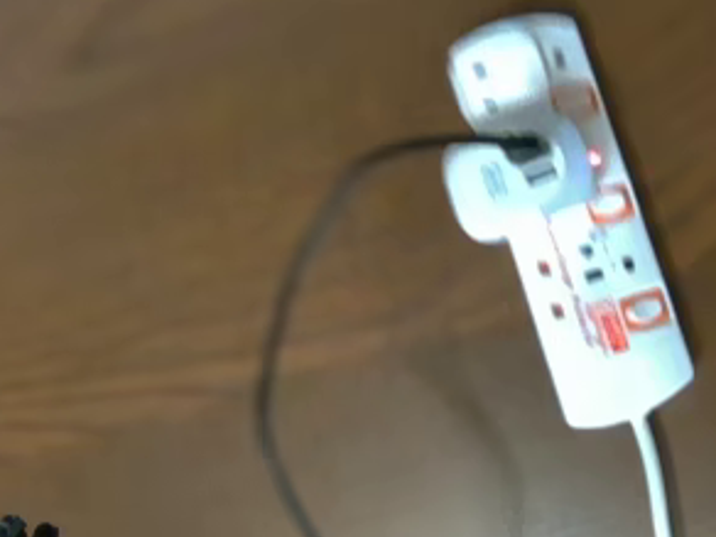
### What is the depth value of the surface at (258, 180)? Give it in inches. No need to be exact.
approx. 19 inches

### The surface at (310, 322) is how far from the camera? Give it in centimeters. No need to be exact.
approx. 47 centimeters

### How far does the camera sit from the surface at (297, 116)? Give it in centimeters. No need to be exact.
approx. 48 centimeters

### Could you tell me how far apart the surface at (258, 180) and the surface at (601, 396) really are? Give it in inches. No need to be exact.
approx. 9 inches

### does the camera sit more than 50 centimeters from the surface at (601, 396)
no

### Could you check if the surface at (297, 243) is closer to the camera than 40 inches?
yes

